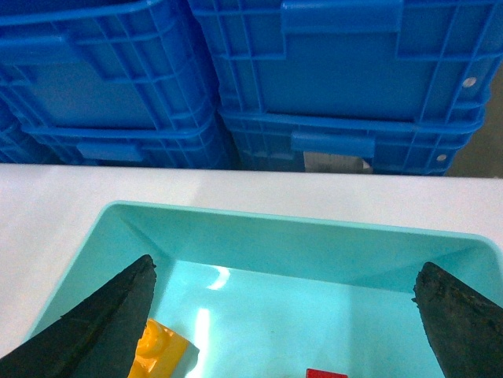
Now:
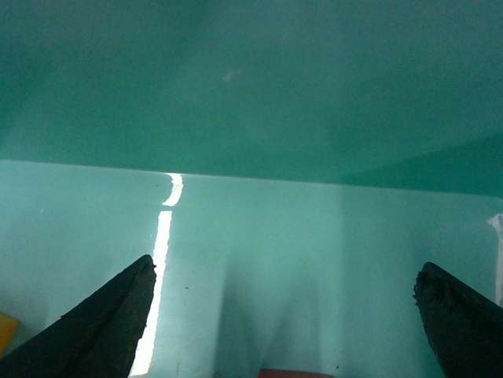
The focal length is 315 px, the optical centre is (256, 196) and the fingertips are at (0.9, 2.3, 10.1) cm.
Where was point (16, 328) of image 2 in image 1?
[186, 346]
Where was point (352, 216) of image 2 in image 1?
[355, 301]
